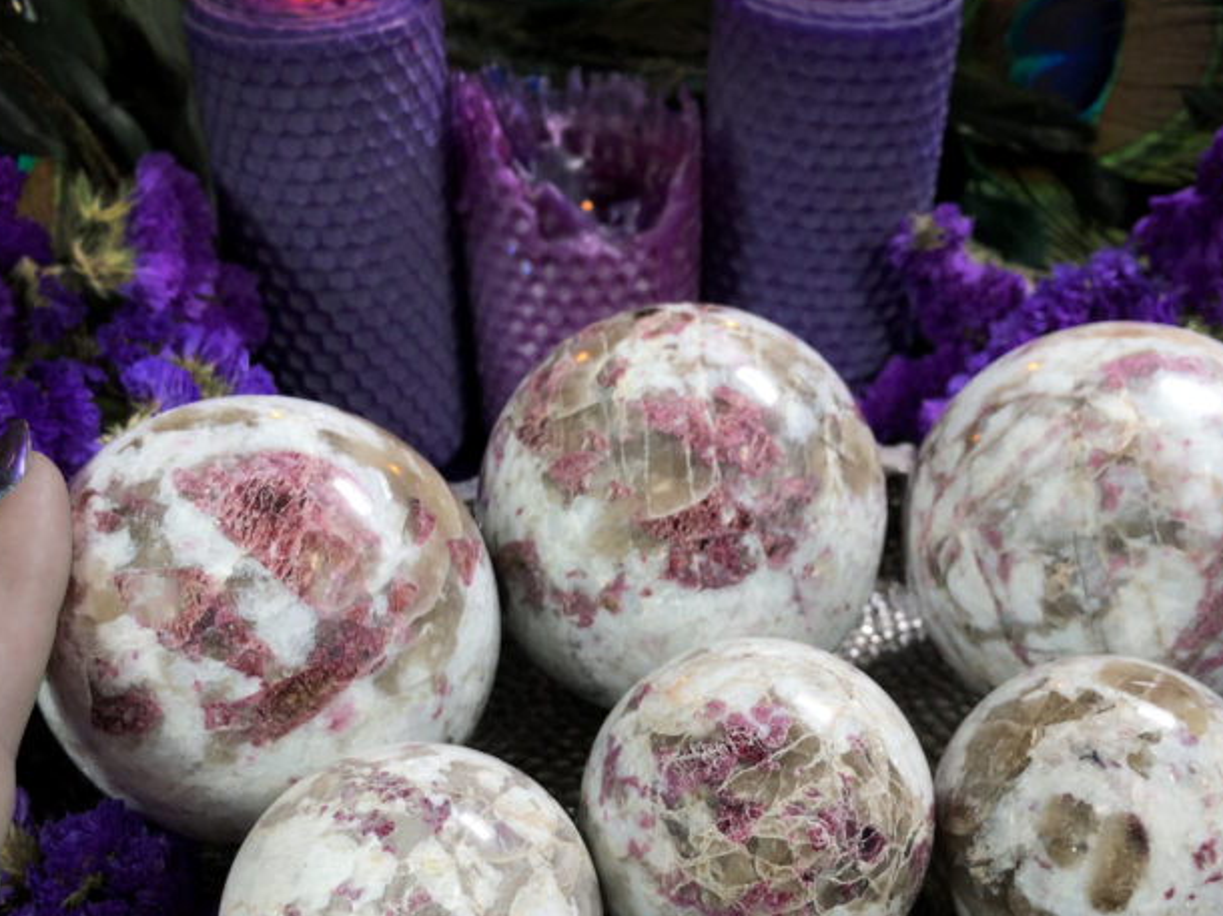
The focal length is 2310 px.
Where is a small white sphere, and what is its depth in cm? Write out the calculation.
Location: (261, 608)
Opposite edges: (45, 716), (462, 508)
Size in the image = sqrt((462 - 45)^2 + (716 - 508)^2) = 466 px
Actual size: about 6.5 cm
Distance = focal length * actual size / size in the image = 2310 * 6.5 / 466 = 32.2 cm
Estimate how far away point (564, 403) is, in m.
0.345
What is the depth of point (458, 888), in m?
0.302
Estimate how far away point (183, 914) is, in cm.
32.9
